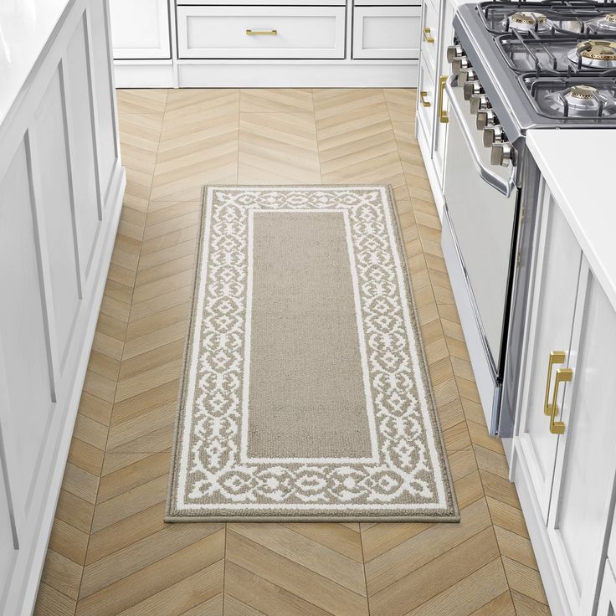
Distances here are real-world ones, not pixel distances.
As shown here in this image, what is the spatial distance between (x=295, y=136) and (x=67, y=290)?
1968mm

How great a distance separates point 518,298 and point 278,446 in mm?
732

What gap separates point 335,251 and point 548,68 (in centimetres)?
117

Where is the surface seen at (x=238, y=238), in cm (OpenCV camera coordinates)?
(-25, -25, 341)

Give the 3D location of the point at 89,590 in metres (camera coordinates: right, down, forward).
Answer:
(-0.47, 0.61, 2.02)

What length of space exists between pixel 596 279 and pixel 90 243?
1766 mm

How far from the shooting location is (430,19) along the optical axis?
369 cm

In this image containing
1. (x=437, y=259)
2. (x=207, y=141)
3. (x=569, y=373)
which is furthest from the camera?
(x=207, y=141)

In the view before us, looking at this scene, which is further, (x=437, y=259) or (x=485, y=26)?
(x=437, y=259)

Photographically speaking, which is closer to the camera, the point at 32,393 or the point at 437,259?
the point at 32,393

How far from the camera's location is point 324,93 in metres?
4.75

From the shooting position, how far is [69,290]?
8.42 ft

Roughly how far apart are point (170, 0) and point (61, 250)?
98.4 inches

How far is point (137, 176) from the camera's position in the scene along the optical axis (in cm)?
390

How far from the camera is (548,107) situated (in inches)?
85.4

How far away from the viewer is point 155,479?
234 centimetres

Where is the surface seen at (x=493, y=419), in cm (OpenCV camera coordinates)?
(47, 28, 239)

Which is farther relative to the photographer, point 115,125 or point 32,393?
point 115,125

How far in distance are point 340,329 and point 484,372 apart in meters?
0.55

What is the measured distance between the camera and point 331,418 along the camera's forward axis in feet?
8.32

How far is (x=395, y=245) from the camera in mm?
3377

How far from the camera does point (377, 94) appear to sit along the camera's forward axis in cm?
473

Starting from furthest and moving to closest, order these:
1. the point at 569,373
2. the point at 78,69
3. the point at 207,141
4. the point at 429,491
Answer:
1. the point at 207,141
2. the point at 78,69
3. the point at 429,491
4. the point at 569,373
